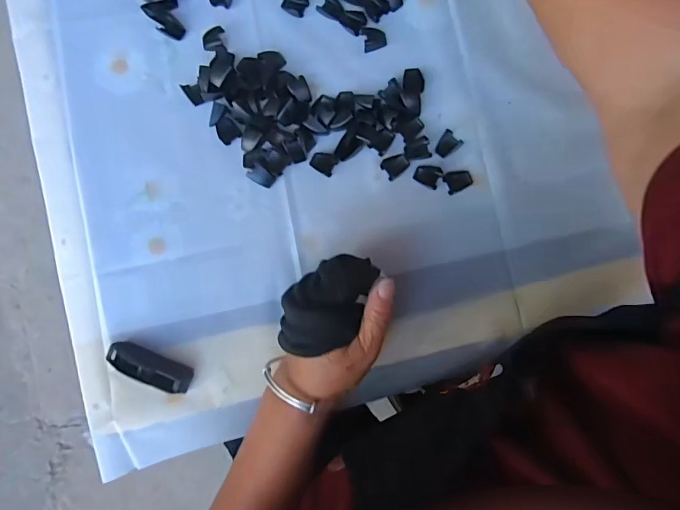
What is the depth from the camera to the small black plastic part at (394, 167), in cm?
37.8
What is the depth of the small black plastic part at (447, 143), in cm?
37.6
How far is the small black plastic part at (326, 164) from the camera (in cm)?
37.9
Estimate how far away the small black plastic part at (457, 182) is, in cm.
37.4
